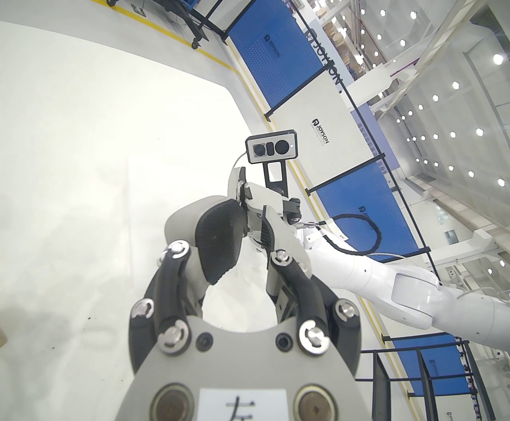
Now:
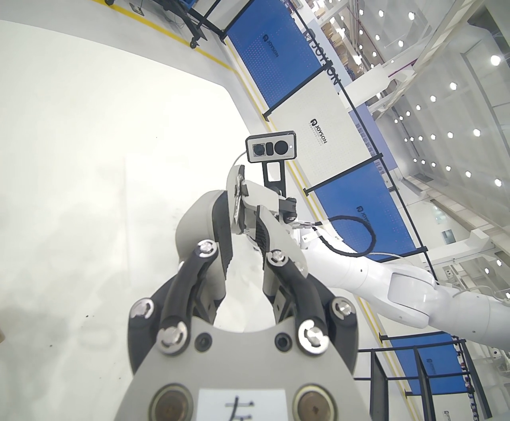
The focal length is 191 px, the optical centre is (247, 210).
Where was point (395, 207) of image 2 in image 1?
[397, 207]
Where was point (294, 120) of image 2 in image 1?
[295, 120]
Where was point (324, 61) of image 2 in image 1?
[326, 61]
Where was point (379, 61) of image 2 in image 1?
[381, 61]
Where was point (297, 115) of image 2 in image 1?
[299, 114]
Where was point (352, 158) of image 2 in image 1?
[354, 158]
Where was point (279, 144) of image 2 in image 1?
[280, 143]
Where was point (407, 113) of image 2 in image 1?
[409, 112]
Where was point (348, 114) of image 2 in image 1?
[349, 113]
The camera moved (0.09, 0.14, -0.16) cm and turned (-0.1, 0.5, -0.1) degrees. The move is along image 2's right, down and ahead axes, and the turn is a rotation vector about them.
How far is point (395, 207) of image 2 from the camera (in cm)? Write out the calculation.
Match in image 1: (397, 207)
Lens distortion: small
Corrected for the turn = (397, 207) rotated by (0.1, -0.5, 0.1) degrees = (394, 207)
Parallax in x = 394 − 395 = -1 px, too small to triangulate
Depth by eye ≈ 244.5 cm
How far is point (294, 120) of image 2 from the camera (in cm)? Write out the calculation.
Match in image 1: (295, 120)
Lens distortion: small
Corrected for the turn = (295, 120) rotated by (0.1, -0.5, 0.1) degrees = (293, 120)
Parallax in x = 293 − 294 = -1 px, too small to triangulate
Depth by eye ≈ 272.6 cm
